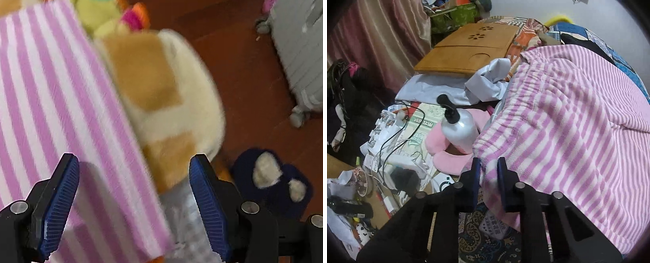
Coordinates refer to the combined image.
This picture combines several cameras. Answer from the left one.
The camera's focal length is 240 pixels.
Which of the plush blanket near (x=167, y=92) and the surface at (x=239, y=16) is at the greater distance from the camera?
surface at (x=239, y=16)
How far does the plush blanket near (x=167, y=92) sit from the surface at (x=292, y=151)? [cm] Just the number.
63.8
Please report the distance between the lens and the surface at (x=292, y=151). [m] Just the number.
0.678
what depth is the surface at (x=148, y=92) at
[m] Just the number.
0.175
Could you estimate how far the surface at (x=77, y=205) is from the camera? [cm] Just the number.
12.2
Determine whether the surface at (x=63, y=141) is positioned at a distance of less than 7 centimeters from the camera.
No.
